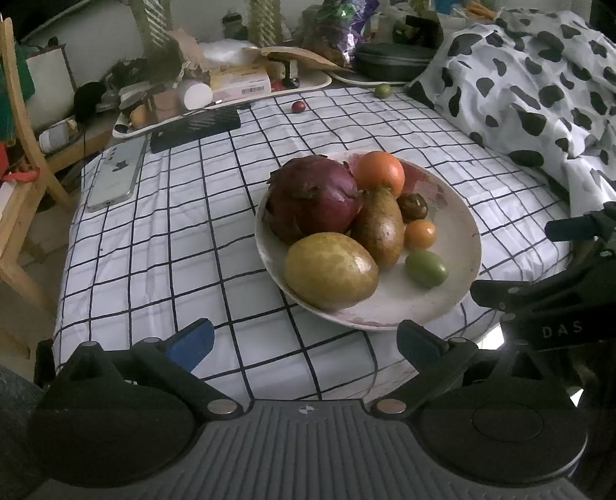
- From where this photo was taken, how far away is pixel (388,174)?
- Approximately 24.6 cm.
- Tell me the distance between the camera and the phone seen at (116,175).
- Approximately 32.9 cm.
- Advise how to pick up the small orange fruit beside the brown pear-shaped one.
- Close the fingers gently around its sides from above, taking care not to squash it or knock its neighbours.
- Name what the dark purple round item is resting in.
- A shallow, light-coloured bowl or plate.
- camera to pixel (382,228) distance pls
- Approximately 20.5 cm.
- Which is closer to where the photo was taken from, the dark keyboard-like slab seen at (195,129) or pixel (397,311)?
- Pixel (397,311).
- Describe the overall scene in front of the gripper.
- A table covered with a white cloth with dark grid lines holds a shallow dish of assorted fruit and vegetables, with a phone and a dark slab off to the left. The far side is cluttered with mixed household items, and a white fabric with dark spots is bunched up on the right. Dark gripper parts fill the bottom and right edges of the view.
